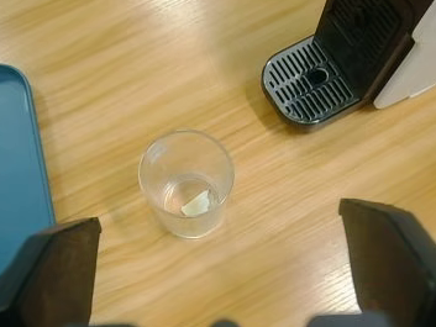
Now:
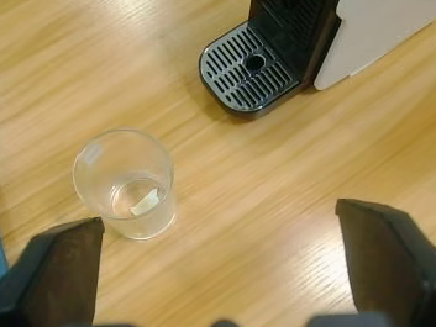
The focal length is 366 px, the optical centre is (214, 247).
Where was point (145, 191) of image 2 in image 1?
[195, 192]
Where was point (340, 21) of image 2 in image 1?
[413, 43]
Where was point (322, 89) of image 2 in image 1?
[381, 108]
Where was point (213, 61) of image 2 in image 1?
[276, 71]
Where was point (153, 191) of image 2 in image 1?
[204, 193]
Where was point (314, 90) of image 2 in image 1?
[372, 108]
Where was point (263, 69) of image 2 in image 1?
[325, 84]
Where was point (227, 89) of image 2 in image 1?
[288, 100]
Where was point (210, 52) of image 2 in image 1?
[274, 63]
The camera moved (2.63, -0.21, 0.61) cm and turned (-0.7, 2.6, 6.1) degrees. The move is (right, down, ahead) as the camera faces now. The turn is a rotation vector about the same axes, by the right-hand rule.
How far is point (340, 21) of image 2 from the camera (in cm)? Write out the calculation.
Same point in image 1: (413, 43)
Lens distortion: small
Corrected for the turn = (413, 43) rotated by (0.7, -2.6, -6.1) degrees = (371, 23)
Parallax in x = 371 − 340 = 31 px
Pixels from centre = 371 − 214 = 157 px
Depth = (focal length × move right − pixels from centre × move ahead) ÷ parallax = (366 × 2.63 − 157 × 0.61) ÷ 31 = (962.58 − 95.77) ÷ 31 = 866.81 ÷ 31 = 28.0 cm
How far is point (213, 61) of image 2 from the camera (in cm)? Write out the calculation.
Same point in image 1: (276, 71)
Lens distortion: small
Corrected for the turn = (276, 71) rotated by (0.7, -2.6, -6.1) degrees = (240, 62)
Parallax in x = 240 − 213 = 27 px
Pixels from centre = 240 − 214 = 26 px
Depth = (focal length × move right − pixels from centre × move ahead) ÷ parallax = (366 × 2.63 − 26 × 0.61) ÷ 27 = (962.58 − 15.86) ÷ 27 = 946.72 ÷ 27 = 35.1 cm
